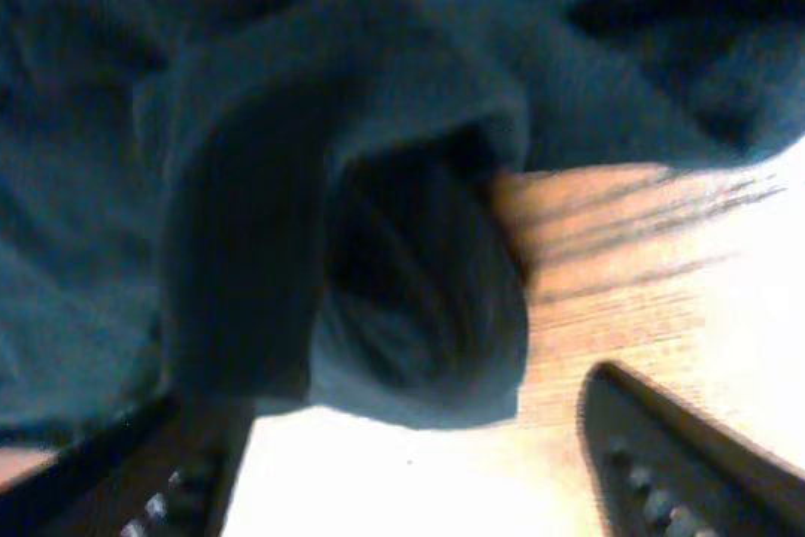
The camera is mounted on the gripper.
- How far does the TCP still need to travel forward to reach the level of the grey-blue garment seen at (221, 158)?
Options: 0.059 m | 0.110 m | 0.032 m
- 0.032 m
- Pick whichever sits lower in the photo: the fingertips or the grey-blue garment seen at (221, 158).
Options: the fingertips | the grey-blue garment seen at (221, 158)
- the fingertips
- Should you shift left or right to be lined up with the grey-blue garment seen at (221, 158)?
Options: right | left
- left
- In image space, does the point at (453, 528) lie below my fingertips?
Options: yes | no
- yes
